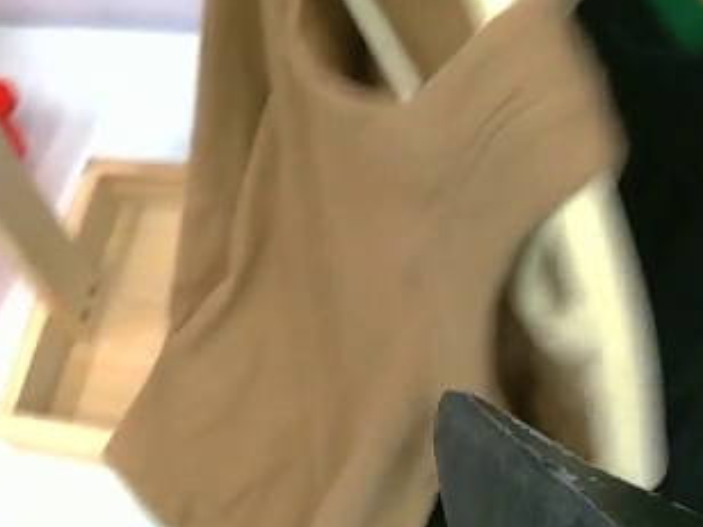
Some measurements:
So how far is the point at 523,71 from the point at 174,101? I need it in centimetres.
64.4 cm
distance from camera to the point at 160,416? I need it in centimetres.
54.2 cm
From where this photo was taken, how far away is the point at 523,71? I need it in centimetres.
19.0 cm
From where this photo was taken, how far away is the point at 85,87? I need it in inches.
32.1 in
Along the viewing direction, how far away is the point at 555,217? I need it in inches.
7.6 in
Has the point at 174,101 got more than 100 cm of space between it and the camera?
No
